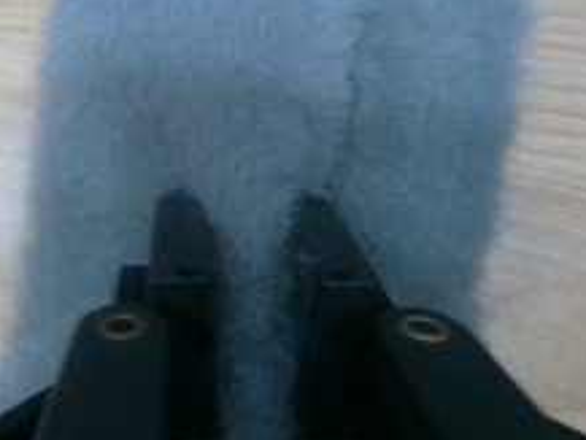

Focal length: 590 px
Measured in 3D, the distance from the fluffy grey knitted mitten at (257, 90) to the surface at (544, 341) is 3.1 inches.
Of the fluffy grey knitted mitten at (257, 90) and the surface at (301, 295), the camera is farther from the fluffy grey knitted mitten at (257, 90).
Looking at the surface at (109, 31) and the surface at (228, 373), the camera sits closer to the surface at (228, 373).
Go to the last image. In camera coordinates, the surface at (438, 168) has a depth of 4.9 inches.
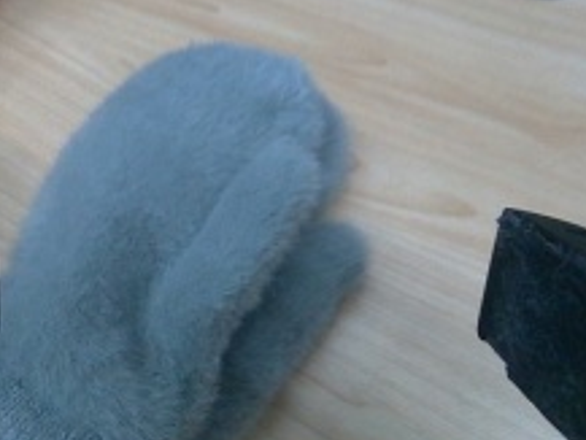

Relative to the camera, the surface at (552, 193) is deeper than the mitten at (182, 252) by 2.7 inches.
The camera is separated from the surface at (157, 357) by 7.2 inches.
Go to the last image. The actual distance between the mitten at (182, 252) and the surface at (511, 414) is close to 4.9 inches.
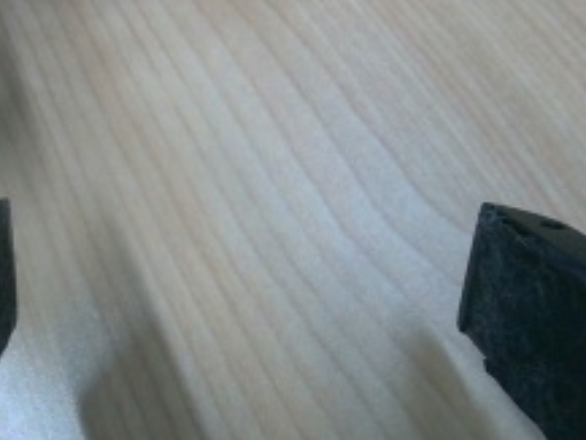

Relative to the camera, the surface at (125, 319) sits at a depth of 4.6 inches.
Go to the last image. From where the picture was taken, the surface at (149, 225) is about 5.1 inches away.
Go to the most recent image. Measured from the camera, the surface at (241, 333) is 4.7 inches away.
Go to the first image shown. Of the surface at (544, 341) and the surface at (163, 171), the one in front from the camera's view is the surface at (163, 171).
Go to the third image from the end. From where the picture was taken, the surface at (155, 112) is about 4.6 inches away.
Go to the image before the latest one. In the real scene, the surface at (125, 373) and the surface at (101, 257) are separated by 1.6 inches, point to point.
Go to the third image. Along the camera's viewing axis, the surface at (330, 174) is 5.4 inches out.
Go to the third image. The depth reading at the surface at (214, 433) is 4.3 inches.
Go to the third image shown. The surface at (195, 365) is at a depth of 4.5 inches.
